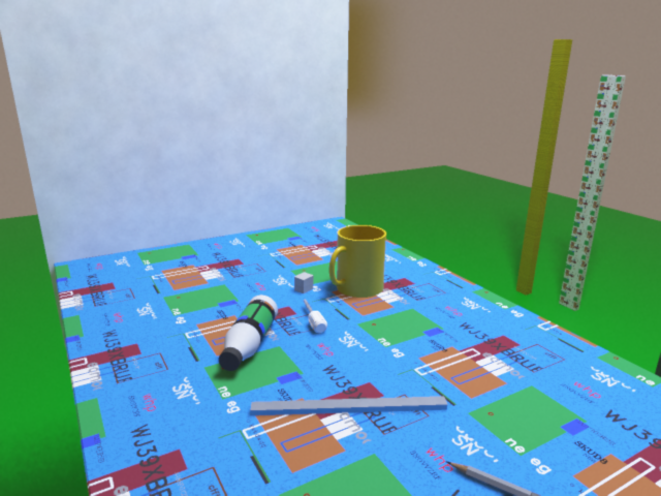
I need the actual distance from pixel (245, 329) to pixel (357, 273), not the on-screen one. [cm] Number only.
27
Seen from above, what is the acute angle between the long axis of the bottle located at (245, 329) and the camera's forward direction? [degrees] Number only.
10
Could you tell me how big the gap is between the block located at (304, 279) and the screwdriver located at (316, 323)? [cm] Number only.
5
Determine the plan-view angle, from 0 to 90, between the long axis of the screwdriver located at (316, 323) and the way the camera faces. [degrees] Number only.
18
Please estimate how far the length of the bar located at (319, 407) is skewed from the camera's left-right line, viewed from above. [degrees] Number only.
3
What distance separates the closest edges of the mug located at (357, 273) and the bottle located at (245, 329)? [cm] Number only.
12
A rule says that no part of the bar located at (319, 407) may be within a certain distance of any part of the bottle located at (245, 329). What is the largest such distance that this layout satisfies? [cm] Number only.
7
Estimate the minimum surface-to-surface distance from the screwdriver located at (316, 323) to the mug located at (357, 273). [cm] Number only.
6
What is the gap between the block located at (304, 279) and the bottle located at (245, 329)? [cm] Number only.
12
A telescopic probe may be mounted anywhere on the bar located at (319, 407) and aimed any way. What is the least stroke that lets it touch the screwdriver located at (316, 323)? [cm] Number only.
17
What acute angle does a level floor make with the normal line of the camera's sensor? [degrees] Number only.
21
